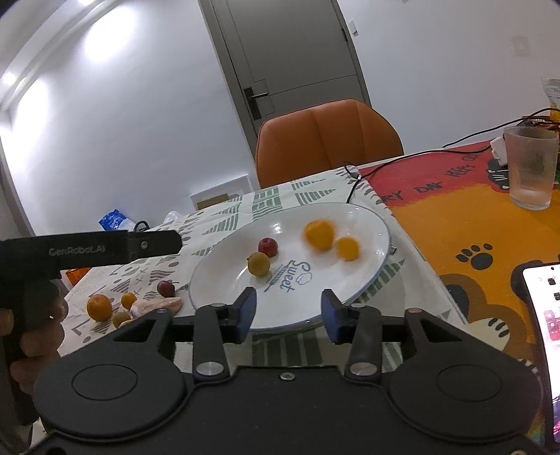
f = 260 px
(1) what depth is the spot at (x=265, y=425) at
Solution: 40 millimeters from the camera.
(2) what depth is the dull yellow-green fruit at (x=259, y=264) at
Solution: 277 millimeters from the camera.
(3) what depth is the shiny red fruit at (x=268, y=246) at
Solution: 309 millimeters from the camera.
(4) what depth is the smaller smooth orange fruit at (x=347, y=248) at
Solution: 251 millimeters from the camera.
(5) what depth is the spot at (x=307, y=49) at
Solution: 1409 millimeters from the camera.
